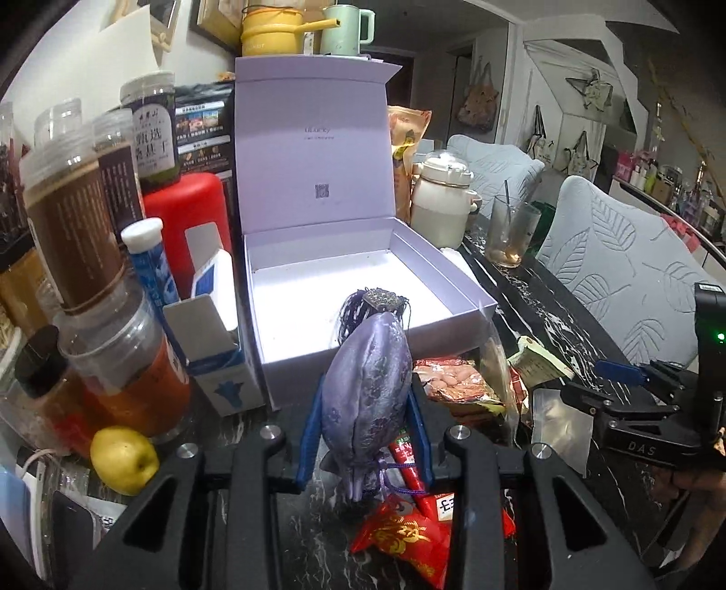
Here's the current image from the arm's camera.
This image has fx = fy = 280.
If you stretched a string from the spot at (258, 361) straight to the lilac embroidered silk sachet at (370, 388), how long would it be? Use centimetres. Reply in plain English.
Answer: The 3D distance between the spot at (258, 361) and the lilac embroidered silk sachet at (370, 388) comes to 17.0 centimeters.
Please report the distance between the lens and the open lavender cardboard box at (458, 291). Use centimetres. Reply in plain English.
Answer: The camera's distance to the open lavender cardboard box at (458, 291) comes out to 30.3 centimeters.
Tell me how far into the scene the lilac embroidered silk sachet at (370, 388) sits, measured from the camera. Use centimetres. Reply in plain English.
Answer: The distance between the lens and the lilac embroidered silk sachet at (370, 388) is 8.7 centimeters.
What's farther from the viewpoint: the spot at (218, 246) or the spot at (401, 527)? Reply in plain English.
Answer: Of the spot at (218, 246) and the spot at (401, 527), the one farther from the camera is the spot at (218, 246).
Which has the larger depth value, the spot at (480, 411) or the spot at (258, 361)? Reply in plain English.
Answer: Between the spot at (480, 411) and the spot at (258, 361), the object deeper in the scene is the spot at (258, 361).
